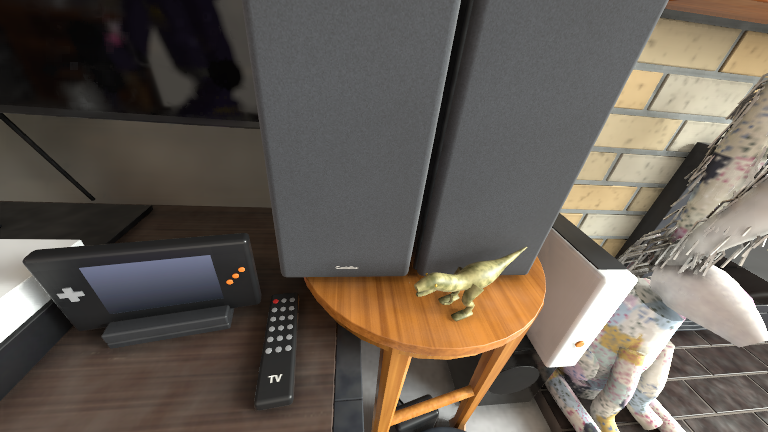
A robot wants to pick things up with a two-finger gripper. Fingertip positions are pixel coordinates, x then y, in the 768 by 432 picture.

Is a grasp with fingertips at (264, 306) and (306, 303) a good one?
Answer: No

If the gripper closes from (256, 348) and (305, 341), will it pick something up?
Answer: Yes

